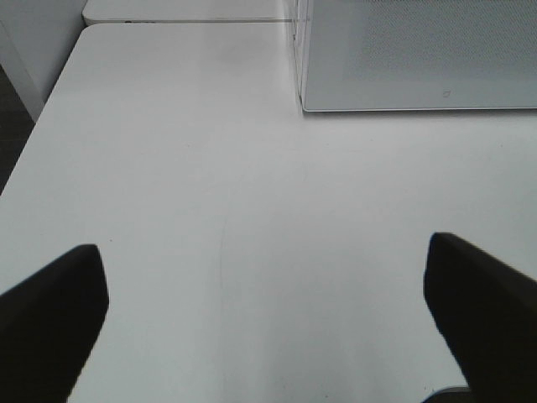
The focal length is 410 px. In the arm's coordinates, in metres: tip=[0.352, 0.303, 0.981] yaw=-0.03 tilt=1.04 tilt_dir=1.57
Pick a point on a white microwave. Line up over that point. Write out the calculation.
White microwave: at (419, 59)
Going straight down, the gripper lands: below the image
Error right in the image ≈ 0.171 m
Error up in the image ≈ 0.357 m
Image right, in the arm's axes = (cos(yaw), sin(yaw)) = (cos(-0.03), sin(-0.03)) = (1.000, -0.030)
Image up, in the arm's axes = (-sin(yaw), cos(yaw)) = (0.030, 1.000)
Move = error right · image right + error up · image up = 0.171 · (1.000, -0.030) + 0.357 · (0.030, 1.000) = (0.182, 0.352) m
Target = tip + move = (0.352, 0.303) + (0.182, 0.352) = (0.534, 0.655) m
Length of the move = √(0.182² + 0.352²) = 0.396 m
Already lined up (within 0.02 m)? 0.396 ≥ 0.02, so no
